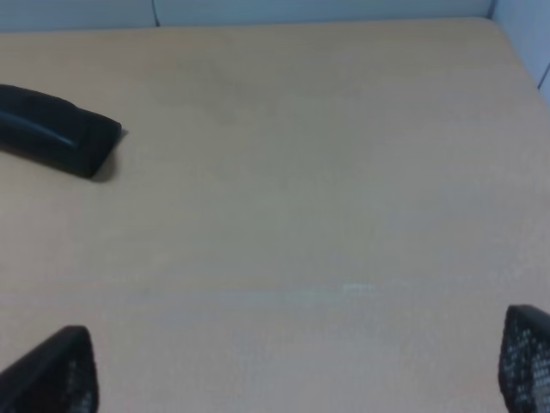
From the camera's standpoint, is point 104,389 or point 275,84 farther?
point 275,84

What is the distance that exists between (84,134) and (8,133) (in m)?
0.072

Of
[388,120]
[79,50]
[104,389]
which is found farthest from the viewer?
[79,50]

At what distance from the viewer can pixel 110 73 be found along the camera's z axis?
614mm

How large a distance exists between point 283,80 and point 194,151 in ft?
0.500

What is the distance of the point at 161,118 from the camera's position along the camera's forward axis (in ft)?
1.851

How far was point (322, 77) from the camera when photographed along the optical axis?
619mm

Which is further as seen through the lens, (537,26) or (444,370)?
(537,26)

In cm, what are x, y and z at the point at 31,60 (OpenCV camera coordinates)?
(-29.1, -17.3, 62.6)

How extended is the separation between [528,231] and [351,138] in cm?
19.0

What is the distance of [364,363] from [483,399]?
8.4 cm

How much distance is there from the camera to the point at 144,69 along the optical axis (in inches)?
24.48

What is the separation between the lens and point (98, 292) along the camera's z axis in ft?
1.382

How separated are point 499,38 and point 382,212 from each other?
0.354 meters

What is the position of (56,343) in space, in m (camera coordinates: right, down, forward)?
(-0.039, 0.024, 0.093)

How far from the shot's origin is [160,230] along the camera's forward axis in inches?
18.28

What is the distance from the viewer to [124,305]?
41.5cm

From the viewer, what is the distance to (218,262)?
1.453ft

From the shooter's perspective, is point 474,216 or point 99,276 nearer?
point 99,276

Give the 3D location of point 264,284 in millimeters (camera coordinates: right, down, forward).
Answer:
(-10, 63, 429)

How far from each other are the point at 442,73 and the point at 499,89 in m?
0.067

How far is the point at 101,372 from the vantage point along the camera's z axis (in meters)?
0.378

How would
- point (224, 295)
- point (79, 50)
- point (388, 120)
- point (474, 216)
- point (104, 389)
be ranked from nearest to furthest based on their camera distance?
point (104, 389) → point (224, 295) → point (474, 216) → point (388, 120) → point (79, 50)
